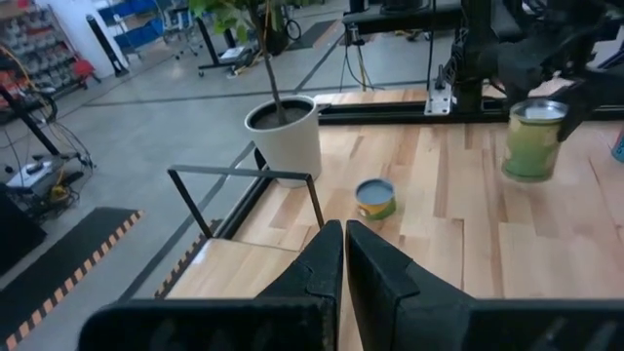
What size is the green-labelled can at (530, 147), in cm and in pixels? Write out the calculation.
Real size ≈ 11.7 cm
Edge pixels: (524, 181), (541, 98)
Size in pixels = √((541 − 524)² + (181 − 98)²) = 85 px
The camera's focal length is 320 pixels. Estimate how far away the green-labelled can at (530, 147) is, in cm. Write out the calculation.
Depth = focal length × real size / size in pixels = 320 × 11.7 / 85 = 44.0 cm
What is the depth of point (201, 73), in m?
4.665
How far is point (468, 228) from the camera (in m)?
0.453
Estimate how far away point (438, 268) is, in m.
0.414
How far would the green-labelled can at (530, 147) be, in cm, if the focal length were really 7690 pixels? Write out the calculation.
Depth = focal length × real size / size in pixels = 7690 × 11.7 / 85 = 1058.5 cm
